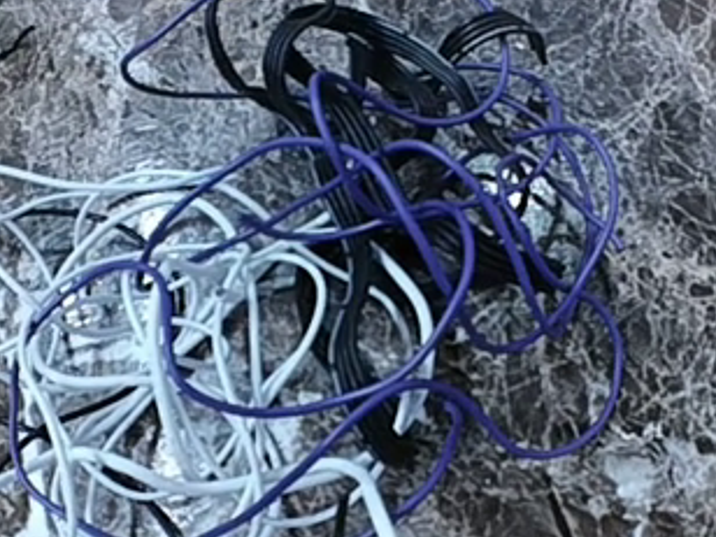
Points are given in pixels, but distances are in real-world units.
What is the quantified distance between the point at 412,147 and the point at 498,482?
2.95 inches

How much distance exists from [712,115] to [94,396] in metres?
0.177

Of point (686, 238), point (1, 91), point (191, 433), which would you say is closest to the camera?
point (191, 433)

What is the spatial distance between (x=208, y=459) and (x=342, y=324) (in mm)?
44

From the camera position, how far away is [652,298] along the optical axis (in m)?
0.178

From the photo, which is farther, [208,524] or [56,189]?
[56,189]

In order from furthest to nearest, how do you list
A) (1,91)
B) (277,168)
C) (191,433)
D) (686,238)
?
1. (1,91)
2. (277,168)
3. (686,238)
4. (191,433)

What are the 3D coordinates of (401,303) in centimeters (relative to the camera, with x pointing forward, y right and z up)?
(18.4, 1.0, -0.8)

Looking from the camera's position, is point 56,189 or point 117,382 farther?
point 56,189

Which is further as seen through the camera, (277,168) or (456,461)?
(277,168)

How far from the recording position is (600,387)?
17.2cm

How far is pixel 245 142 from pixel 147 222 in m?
0.034

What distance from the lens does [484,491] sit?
0.168m

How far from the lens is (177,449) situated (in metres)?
0.148

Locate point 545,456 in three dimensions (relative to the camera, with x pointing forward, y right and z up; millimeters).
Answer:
(156, 38, -38)

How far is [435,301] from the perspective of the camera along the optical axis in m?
0.185

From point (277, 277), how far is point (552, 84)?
88 millimetres

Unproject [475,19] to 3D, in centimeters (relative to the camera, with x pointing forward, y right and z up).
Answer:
(18.1, 2.7, 5.9)

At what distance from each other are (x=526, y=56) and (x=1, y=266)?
6.34 inches

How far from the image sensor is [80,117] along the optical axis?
235 mm

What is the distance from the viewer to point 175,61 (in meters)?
0.235

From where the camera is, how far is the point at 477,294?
186 millimetres

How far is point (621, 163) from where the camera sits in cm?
19.2
